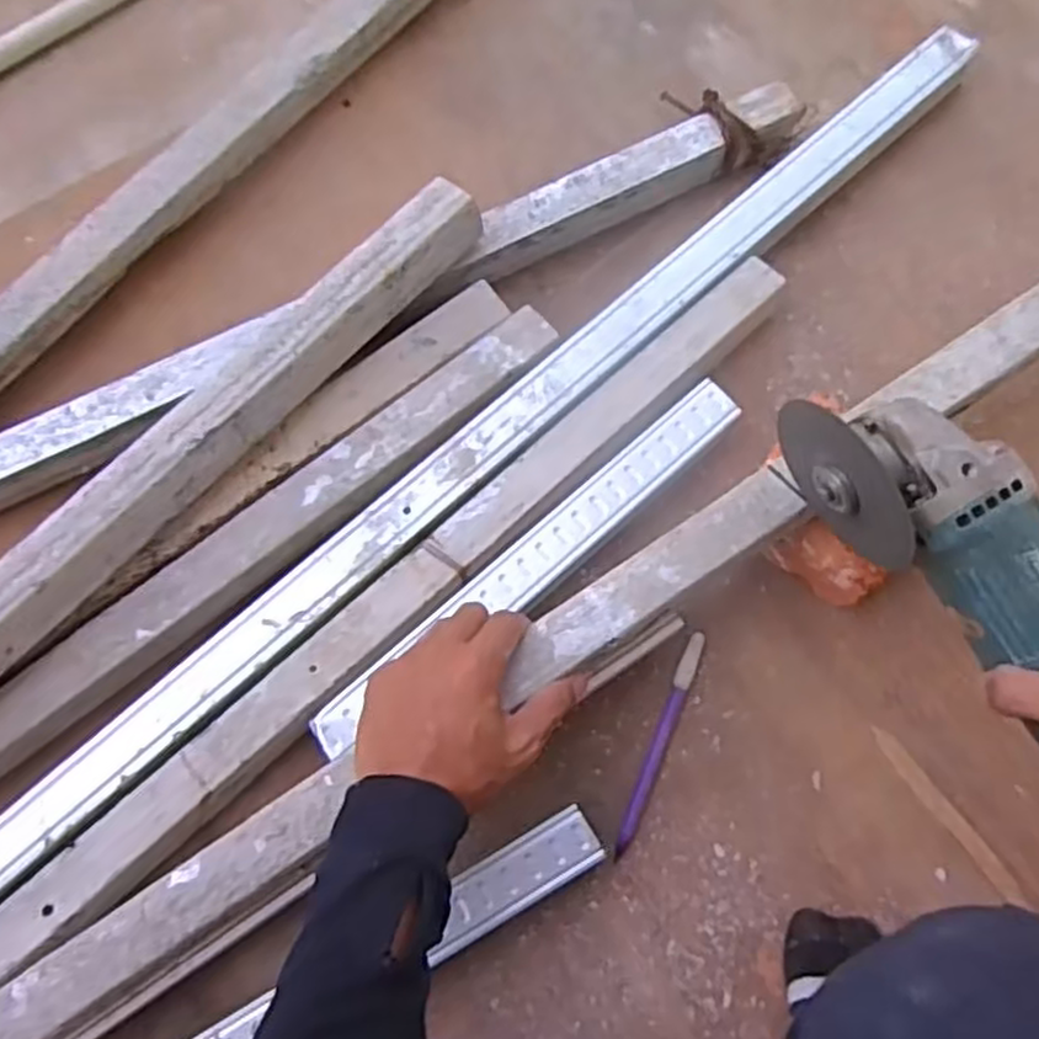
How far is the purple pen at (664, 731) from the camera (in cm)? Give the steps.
Edge pixels: (702, 631), (616, 858)
True span across the line of sight ≈ 15.5 cm
Apparent span = √((702 − 616)² + (858 − 631)²) = 243 px
Focal length ≈ 870 px
Depth = focal length × true span ÷ apparent span = 870 × 15.5 ÷ 243 = 55.5 cm
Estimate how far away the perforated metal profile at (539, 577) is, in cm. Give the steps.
Edge pixels: (322, 750), (728, 396)
True span across the line of sight ≈ 34.3 cm
Apparent span = √((728 − 322)² + (750 − 396)²) = 539 px
Depth = focal length × true span ÷ apparent span = 870 × 34.3 ÷ 539 = 55.4 cm
